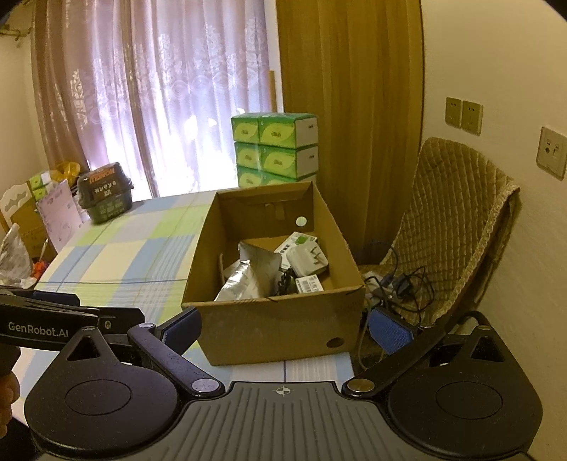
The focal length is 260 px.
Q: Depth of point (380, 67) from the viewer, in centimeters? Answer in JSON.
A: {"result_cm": 68.1}
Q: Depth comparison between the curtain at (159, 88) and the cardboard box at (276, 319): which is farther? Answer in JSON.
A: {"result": "curtain"}
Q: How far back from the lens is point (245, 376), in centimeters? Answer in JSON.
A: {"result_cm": 33.5}
